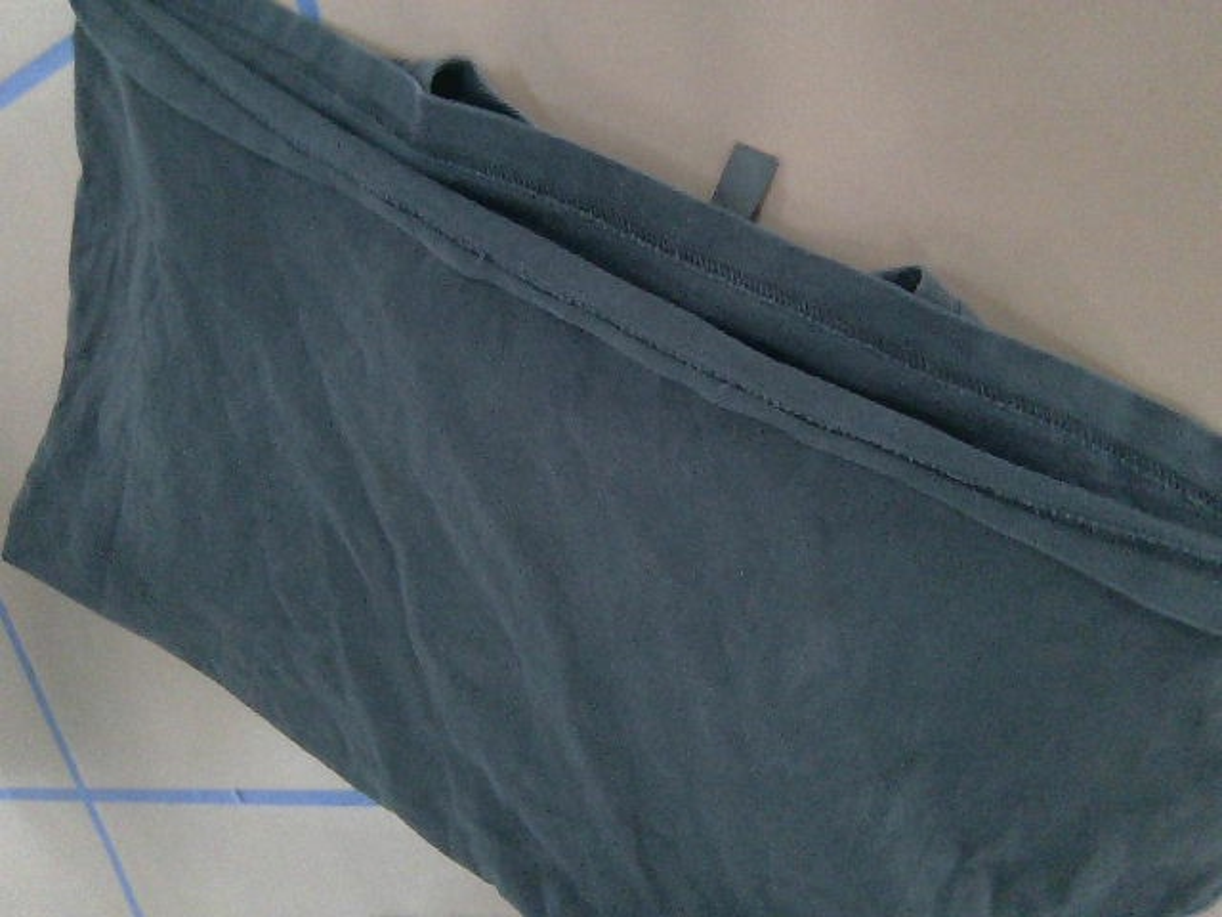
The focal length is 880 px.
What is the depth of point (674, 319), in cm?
31.1
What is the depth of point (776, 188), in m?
0.29
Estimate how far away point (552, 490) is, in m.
0.36
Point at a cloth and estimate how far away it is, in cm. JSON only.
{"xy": [701, 574], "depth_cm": 34.3}
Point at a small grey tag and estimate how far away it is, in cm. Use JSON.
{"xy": [749, 170], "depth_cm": 29.1}
